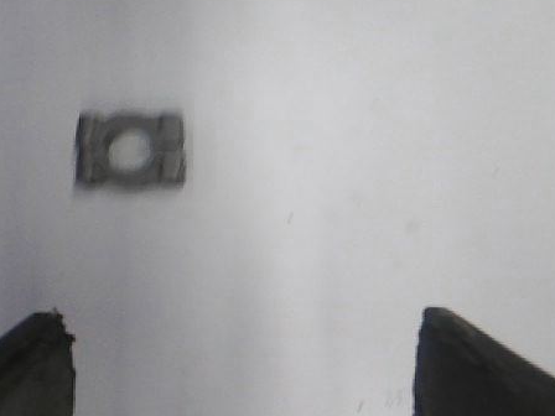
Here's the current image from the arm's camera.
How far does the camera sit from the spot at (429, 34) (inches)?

13.0 inches

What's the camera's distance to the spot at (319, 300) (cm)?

29.1 centimeters

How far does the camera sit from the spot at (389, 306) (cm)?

29.0 centimeters

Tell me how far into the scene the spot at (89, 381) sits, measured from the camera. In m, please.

0.273 meters

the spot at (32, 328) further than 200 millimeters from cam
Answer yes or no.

no

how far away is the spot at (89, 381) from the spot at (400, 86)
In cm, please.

21.1 centimeters

